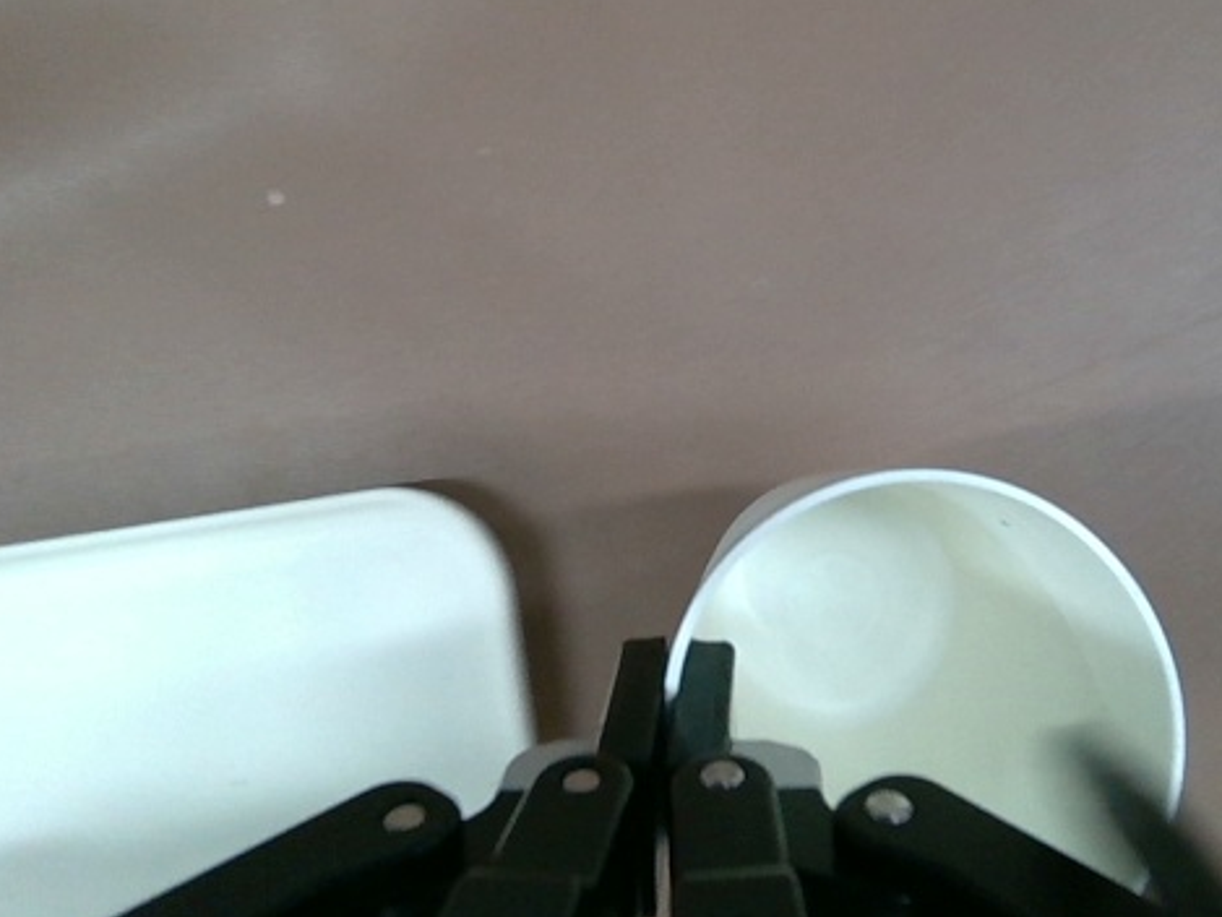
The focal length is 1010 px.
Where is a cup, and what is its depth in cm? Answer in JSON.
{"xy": [928, 623], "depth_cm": 20.8}
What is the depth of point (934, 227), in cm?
27.9
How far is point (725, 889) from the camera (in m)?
0.09
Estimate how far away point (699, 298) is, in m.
0.28
